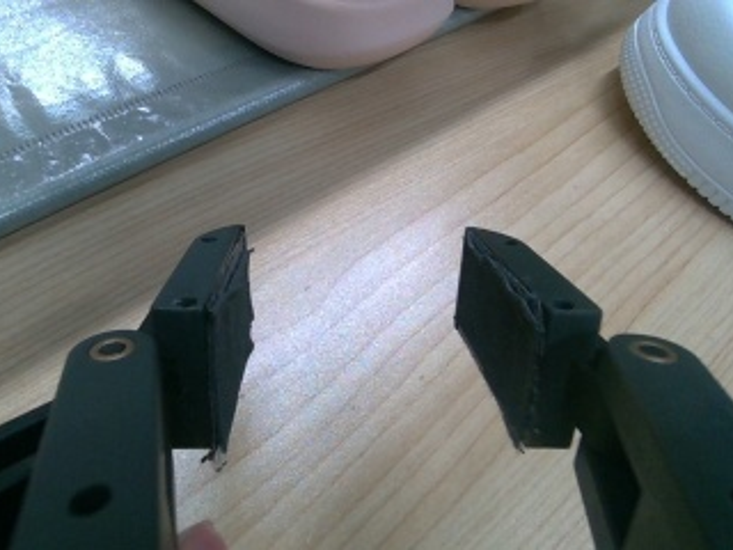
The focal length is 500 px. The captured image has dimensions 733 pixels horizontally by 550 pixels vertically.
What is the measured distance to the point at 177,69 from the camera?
18.8 centimetres

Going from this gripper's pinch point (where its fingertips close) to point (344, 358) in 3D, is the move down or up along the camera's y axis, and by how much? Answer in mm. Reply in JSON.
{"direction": "down", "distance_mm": 30}

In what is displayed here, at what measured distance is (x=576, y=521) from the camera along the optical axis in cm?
14.0

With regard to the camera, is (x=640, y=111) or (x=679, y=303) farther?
(x=640, y=111)

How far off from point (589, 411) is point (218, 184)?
0.444 feet

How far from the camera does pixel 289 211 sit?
17.0cm

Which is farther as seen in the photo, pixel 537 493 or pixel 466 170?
pixel 466 170

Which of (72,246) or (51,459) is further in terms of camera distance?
(72,246)

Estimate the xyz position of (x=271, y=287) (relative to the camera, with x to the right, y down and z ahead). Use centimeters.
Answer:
(-3.0, 0.4, 15.5)

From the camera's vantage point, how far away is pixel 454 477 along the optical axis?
139 millimetres

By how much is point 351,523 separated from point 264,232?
9.1 cm

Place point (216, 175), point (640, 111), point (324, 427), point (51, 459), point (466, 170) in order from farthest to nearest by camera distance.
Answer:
point (640, 111), point (466, 170), point (216, 175), point (324, 427), point (51, 459)

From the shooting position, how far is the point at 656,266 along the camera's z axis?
7.62 inches

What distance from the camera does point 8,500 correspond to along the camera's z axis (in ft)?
0.190

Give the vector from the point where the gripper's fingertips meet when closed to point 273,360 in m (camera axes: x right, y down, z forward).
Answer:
(-0.022, 0.030, 0.035)

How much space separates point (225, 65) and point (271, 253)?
87mm

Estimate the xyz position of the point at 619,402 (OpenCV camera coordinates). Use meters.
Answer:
(0.033, 0.017, 0.069)

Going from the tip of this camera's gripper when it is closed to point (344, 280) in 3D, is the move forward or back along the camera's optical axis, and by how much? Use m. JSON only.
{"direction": "forward", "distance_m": 0.054}

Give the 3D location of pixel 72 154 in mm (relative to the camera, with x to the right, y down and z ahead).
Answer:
(-99, -40, 158)

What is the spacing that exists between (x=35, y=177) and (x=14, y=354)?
5.9 cm

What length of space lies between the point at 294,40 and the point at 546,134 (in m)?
0.113

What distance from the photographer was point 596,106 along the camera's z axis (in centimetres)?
23.6

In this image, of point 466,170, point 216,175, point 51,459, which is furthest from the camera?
point 466,170

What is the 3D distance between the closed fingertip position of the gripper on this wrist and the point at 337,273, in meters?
0.055

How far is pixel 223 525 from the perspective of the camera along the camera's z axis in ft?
0.393

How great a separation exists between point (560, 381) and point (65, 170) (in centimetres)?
15.7

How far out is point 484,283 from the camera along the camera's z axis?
99mm
